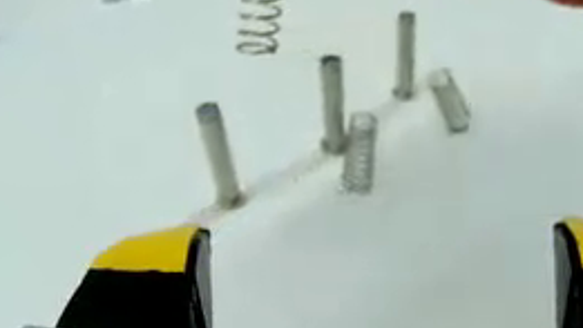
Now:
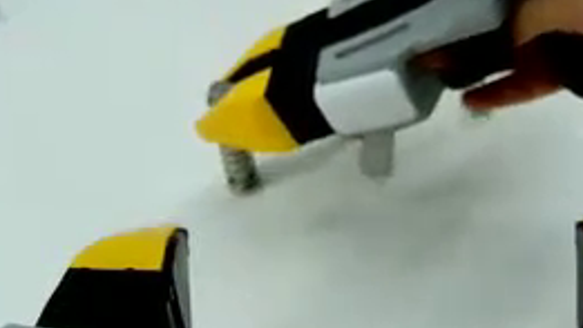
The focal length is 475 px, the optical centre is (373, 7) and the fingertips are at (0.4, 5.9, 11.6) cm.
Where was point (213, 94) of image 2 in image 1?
[203, 115]
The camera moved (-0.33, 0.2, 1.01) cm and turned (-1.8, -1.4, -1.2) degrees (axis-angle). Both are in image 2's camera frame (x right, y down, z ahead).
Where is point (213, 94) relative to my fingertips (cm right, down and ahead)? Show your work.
Same point in image 1: (203, 115)
Lens distortion: too large to triangulate
Depth by eye: about 18.8 cm
Right of the camera: about -6.7 cm
Down from the camera: about 3.7 cm
From the fingertips = (right, down, depth) - fingertips = (-6.7, 3.7, 18.8) - (0.4, 5.9, 11.6) = (-7.1, -2.2, 7.2) cm
Would closing now pinch that exact spot? no
